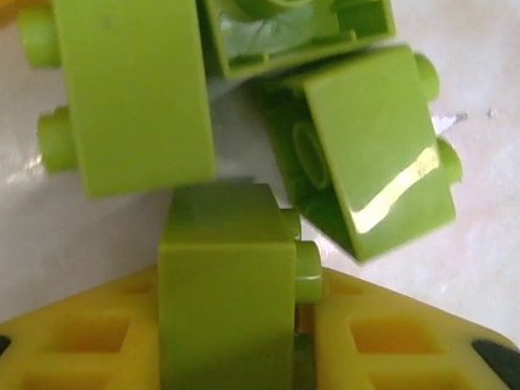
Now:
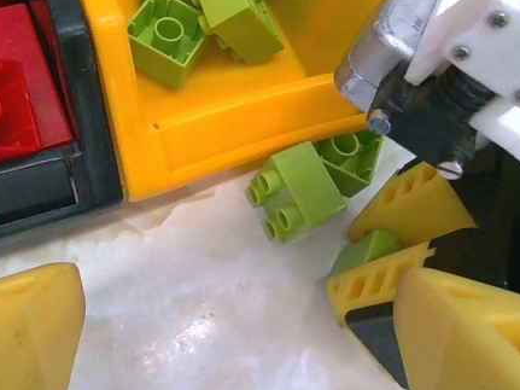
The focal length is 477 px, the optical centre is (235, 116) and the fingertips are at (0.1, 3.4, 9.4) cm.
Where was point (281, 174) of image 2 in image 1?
[58, 30]
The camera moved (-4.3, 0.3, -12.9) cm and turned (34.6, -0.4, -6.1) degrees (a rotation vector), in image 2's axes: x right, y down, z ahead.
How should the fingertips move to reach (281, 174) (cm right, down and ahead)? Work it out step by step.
In image 1: (58, 30)
Lens distortion: small
With the camera's turn undone = (58, 30) rotated by (-34.6, 0.4, 6.1) degrees = (44, 311)
Shift in x = 44 - 281 = -237 px
Pixels from centre = 44 - 235 = -191 px
Depth = (focal length * move right - pixels from centre * move ahead) / shift = (477 * (-4.3) - (-191) * (-12.9)) / (-237) = (-2051.1 - 2463.9) / (-237) = -4515 / (-237) = 19.1 cm
Right of the camera = (x - centre x) * depth / focal length = (281 - 235) * 19.1 / 477 = 1.8 cm
Down from the camera = (y - centre y) * depth / focal length = (174 - 116) * 19.1 / 477 = 2.3 cm
From the fingertips = (right, down, depth) - fingertips = (1.8, 2.3, 19.1) - (0.1, 3.4, 9.4) = (1.7, -1.1, 9.7) cm
Would closing now pinch that exact spot? no
